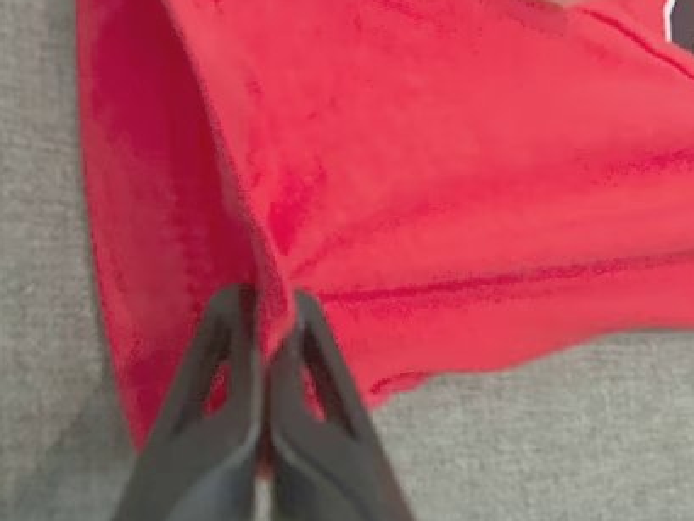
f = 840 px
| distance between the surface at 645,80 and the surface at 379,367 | 0.10 m |
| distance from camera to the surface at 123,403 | 0.10 m |
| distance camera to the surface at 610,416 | 0.16 m |
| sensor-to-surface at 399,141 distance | 0.14 m |
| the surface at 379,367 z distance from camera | 0.13 m |
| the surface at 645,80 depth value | 0.19 m |
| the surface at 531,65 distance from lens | 0.17 m |
